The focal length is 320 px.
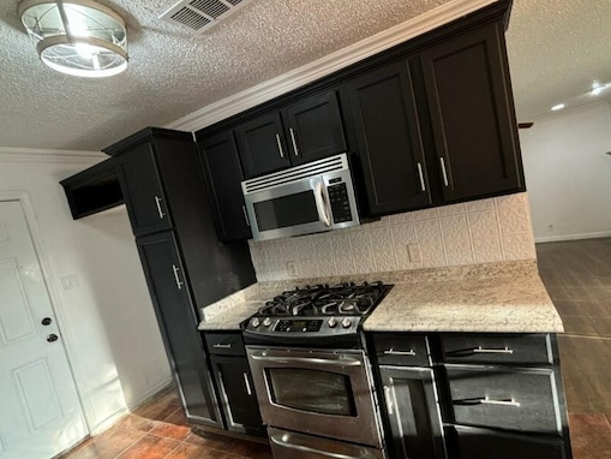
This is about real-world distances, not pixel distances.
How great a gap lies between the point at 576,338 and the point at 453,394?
2.08m

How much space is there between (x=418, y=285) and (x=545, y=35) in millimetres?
2206

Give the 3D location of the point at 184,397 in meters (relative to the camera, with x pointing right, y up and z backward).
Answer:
(-0.91, -1.29, -2.46)

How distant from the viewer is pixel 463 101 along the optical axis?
5.00ft

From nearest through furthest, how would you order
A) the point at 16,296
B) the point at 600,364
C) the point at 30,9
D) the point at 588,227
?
the point at 30,9
the point at 600,364
the point at 16,296
the point at 588,227

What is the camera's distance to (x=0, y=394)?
2.42 metres

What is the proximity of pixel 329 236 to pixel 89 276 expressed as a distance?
2290 millimetres

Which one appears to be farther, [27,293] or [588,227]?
[588,227]

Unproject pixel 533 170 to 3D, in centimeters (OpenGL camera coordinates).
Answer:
(473, 122, -625)

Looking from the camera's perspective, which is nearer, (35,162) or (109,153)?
(109,153)

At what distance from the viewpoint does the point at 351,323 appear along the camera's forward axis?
159 centimetres

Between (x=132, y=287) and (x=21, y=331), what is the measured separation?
0.90 meters

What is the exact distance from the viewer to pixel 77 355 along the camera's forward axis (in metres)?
2.85

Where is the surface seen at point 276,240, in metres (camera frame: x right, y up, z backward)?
(-0.22, -0.10, -2.59)

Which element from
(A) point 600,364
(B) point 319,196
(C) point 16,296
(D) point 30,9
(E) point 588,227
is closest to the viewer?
(D) point 30,9

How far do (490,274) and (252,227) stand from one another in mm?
1534

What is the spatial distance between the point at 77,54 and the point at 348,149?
1315mm

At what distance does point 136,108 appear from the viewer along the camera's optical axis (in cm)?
237

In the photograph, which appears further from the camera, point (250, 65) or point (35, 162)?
point (35, 162)

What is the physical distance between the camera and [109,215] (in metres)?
3.28

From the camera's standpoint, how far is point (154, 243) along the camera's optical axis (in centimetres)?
234

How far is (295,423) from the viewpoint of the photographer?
72.4 inches

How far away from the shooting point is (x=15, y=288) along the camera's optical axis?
2607mm
